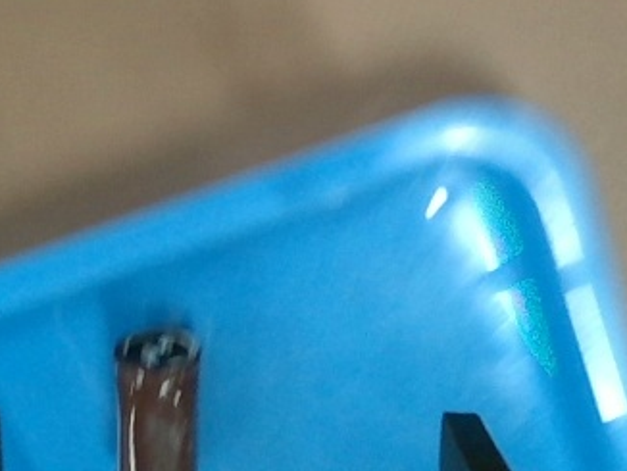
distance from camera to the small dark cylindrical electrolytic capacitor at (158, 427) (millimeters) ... 240
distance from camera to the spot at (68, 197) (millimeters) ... 246
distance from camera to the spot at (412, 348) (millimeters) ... 262
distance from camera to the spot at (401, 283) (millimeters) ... 253
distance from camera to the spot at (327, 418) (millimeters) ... 272
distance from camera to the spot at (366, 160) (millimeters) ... 209
